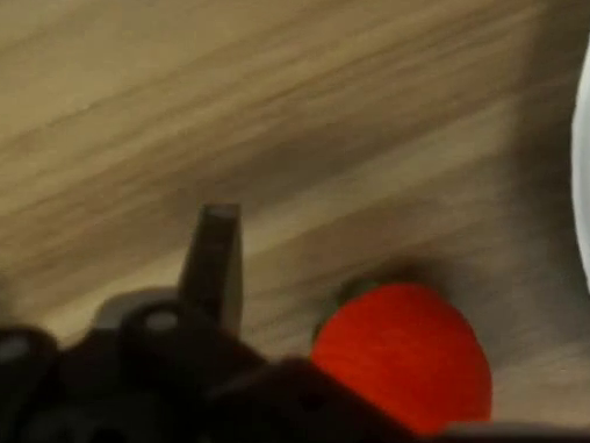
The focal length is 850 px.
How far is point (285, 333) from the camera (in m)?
0.235
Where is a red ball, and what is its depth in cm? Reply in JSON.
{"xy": [397, 348], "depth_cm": 19.8}
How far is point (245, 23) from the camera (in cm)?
20.3
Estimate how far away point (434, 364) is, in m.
0.197
